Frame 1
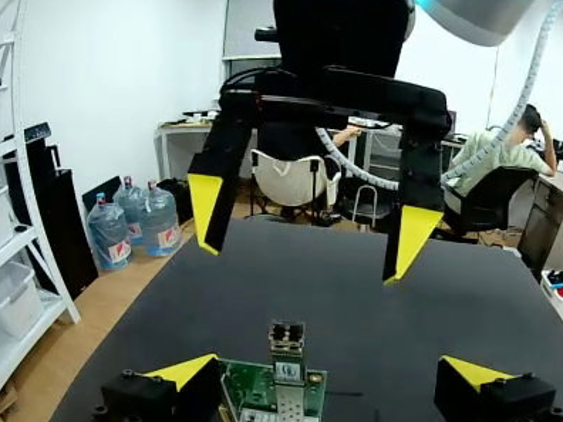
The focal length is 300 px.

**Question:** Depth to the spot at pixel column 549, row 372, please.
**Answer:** 22.6 centimeters.

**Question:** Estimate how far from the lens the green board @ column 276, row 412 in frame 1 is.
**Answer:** 14.7 centimeters.

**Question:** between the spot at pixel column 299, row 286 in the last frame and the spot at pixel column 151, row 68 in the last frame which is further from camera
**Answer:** The spot at pixel column 151, row 68 in the last frame.

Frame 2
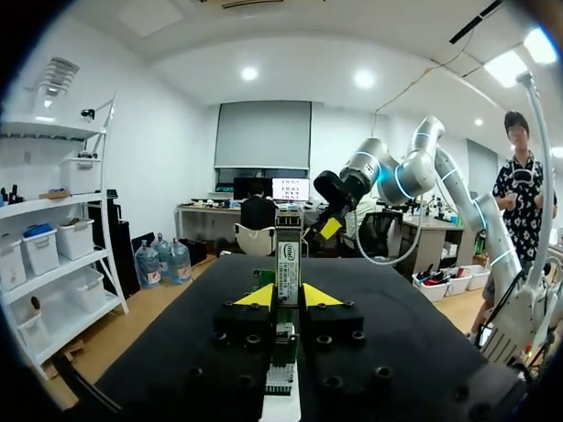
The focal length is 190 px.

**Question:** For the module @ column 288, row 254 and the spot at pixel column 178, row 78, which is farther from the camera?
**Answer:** The spot at pixel column 178, row 78.

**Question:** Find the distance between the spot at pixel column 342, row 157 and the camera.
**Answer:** 303.3 centimeters.

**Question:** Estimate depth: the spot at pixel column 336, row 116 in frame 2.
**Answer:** 295.5 centimeters.

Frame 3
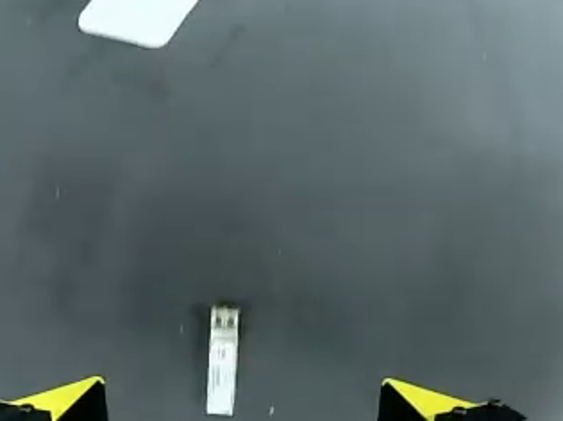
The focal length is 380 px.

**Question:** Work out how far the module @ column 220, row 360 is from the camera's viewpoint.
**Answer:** 17.8 centimeters.

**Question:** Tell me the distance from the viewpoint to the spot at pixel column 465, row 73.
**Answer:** 23.3 centimeters.

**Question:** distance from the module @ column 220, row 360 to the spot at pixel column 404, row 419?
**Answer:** 11.6 centimeters.

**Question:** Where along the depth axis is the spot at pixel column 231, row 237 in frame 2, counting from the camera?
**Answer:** 327.5 centimeters.

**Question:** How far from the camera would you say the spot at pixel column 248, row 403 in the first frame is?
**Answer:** 15.0 centimeters.

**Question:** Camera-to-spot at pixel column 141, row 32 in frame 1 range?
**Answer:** 202.5 centimeters.

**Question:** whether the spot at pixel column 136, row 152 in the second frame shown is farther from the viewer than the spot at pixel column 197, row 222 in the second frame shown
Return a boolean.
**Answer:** False

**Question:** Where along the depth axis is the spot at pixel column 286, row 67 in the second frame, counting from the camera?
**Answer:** 185.1 centimeters.

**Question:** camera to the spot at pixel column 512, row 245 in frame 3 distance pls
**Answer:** 20.6 centimeters.

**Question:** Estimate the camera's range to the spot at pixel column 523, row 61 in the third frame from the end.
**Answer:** 194.4 centimeters.

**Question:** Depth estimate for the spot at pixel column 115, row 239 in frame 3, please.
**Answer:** 19.5 centimeters.

